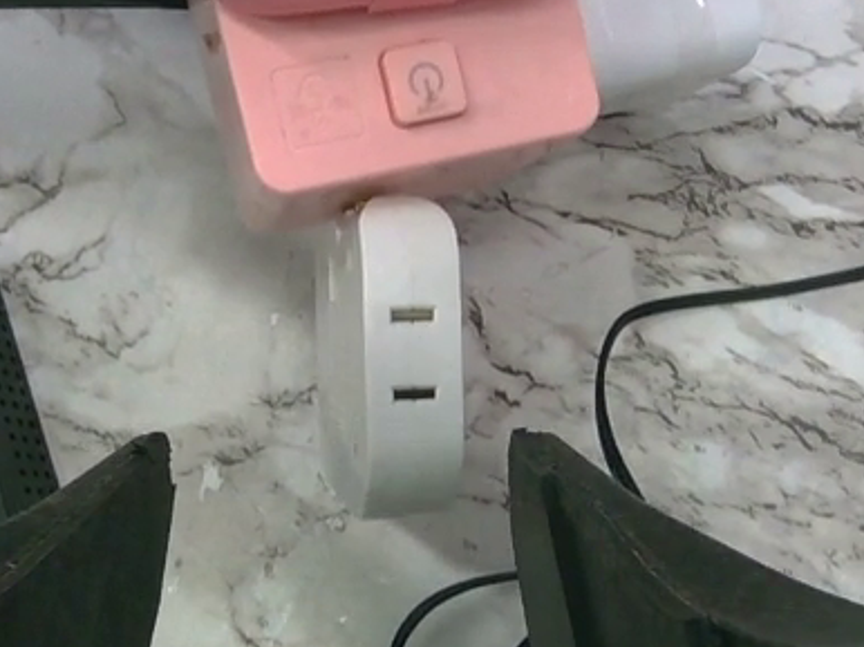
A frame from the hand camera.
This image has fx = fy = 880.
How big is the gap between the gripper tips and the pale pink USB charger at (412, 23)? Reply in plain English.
Straight-line range from the fingertips to the pale pink USB charger at (412, 23): 7.1 cm.

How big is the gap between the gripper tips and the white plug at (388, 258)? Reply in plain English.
Straight-line range from the fingertips to the white plug at (388, 258): 3.5 cm.

